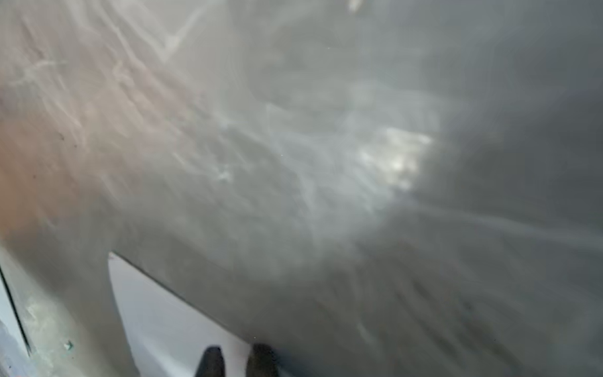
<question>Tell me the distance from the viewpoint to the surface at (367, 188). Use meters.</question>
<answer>0.065 m</answer>
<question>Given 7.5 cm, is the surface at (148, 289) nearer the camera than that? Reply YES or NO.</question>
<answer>NO</answer>
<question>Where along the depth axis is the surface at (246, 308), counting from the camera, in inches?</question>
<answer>3.9 in</answer>
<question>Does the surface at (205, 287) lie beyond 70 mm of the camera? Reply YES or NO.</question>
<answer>YES</answer>
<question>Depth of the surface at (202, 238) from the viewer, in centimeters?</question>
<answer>9.5 cm</answer>
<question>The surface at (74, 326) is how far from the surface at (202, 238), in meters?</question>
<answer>0.125 m</answer>
